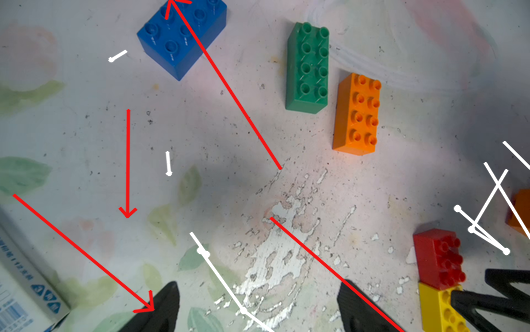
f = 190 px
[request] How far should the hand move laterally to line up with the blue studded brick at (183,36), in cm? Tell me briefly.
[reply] Just about 5.4 centimeters to the left.
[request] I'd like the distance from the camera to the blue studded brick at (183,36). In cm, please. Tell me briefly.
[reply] Looks like 13.4 centimeters.
